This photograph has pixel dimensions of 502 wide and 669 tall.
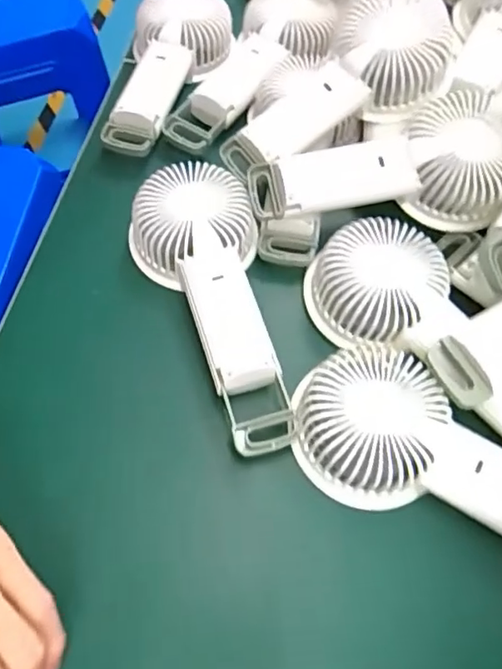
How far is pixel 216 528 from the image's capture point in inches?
15.03

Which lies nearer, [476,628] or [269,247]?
[476,628]

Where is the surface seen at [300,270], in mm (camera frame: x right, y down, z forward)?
(33, -45, 395)

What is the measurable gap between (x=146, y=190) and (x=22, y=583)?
24.7 cm

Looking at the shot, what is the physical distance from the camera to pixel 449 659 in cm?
33.0

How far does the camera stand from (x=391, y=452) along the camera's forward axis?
317mm

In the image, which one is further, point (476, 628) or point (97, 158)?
point (97, 158)

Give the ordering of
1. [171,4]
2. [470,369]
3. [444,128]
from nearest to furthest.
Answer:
[470,369], [444,128], [171,4]

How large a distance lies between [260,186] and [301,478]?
19.5 cm

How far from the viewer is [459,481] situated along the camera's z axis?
314mm

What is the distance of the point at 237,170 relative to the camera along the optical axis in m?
0.395

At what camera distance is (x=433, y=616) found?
338 mm

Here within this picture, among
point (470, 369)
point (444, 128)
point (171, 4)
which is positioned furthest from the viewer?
point (171, 4)

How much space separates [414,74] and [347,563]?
0.320m

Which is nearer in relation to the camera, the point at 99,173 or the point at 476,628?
the point at 476,628

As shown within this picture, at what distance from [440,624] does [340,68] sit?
1.146ft

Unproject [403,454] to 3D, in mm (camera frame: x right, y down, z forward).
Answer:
(80, 63, 315)

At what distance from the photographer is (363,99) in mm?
394

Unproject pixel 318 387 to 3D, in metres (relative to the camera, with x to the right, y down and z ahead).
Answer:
(0.037, 0.029, 0.331)

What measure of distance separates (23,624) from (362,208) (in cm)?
30.4

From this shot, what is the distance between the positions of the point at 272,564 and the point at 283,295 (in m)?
0.173

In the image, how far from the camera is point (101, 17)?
5.540 feet

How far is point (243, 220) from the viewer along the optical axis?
378 millimetres
